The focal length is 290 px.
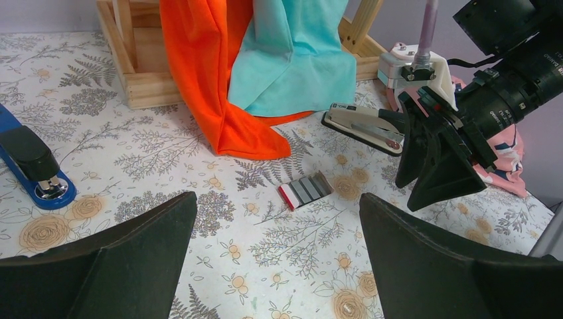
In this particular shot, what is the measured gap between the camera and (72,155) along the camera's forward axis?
0.340 metres

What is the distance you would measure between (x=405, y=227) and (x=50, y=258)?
10.1cm

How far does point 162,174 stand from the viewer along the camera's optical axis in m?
0.359

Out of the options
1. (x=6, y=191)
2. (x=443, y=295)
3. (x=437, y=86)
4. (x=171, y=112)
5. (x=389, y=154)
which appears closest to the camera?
(x=443, y=295)

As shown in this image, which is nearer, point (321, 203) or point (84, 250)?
point (84, 250)

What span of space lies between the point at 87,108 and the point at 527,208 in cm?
75.7

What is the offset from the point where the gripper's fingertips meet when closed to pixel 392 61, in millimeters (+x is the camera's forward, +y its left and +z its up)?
(106, -101, 109)

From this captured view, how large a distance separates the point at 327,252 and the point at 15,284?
333 mm

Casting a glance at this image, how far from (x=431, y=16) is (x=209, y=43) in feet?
0.737

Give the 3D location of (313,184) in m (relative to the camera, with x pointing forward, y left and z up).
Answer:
(0.414, -0.043, -0.032)

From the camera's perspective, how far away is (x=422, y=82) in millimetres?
257

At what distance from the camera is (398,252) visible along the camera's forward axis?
10.2cm

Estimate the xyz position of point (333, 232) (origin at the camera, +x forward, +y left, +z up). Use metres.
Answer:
(0.375, -0.066, -0.092)

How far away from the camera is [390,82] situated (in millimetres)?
262

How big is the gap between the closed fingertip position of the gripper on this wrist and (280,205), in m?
0.233

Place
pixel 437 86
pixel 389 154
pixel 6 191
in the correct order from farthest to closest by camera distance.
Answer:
pixel 389 154 > pixel 6 191 > pixel 437 86

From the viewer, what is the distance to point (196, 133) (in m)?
0.417

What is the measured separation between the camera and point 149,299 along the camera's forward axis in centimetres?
9.8

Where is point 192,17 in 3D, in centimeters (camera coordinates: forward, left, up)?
(31.0, 9.9, 15.8)

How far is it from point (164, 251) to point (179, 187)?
0.257 meters

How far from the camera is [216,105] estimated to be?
0.367 metres

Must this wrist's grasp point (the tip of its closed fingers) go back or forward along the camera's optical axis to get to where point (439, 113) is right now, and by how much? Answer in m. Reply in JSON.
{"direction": "forward", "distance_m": 0.115}

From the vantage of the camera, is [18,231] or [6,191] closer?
[18,231]

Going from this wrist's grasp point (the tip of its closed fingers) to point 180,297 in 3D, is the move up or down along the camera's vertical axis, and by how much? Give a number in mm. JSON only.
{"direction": "down", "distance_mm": 113}

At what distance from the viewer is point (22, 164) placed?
253 millimetres

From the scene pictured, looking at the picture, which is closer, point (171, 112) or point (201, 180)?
point (201, 180)

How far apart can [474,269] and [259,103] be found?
0.433 m
